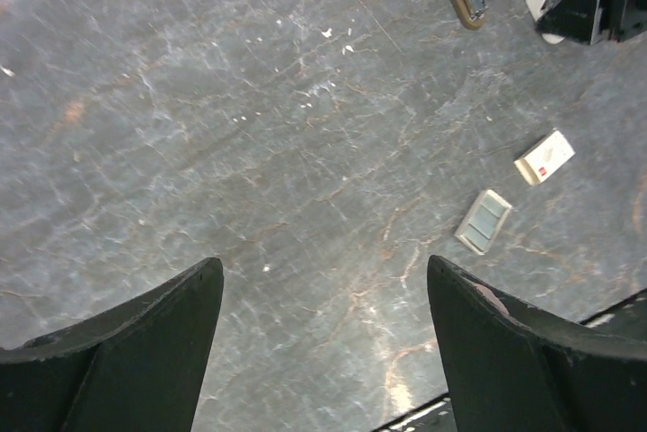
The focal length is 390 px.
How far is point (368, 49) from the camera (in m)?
0.375
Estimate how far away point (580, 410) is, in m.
0.060
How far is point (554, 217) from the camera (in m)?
0.396
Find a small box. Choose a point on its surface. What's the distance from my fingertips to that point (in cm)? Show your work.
Where the fingertips would meet: pixel (322, 266), depth ≈ 14.9 cm
Small box: pixel (550, 153), depth ≈ 38.6 cm
Forward = object depth - fingertip depth = 38.6 - 14.9 = 23.7 cm
Right of the fingertips ≈ 22.5 cm
Down from the fingertips ≈ -8.2 cm
Total distance = sqrt(forward^2 + right^2 + down^2) = sqrt(23.7^2 + 22.5^2 + (-8.2)^2) = 33.7 cm
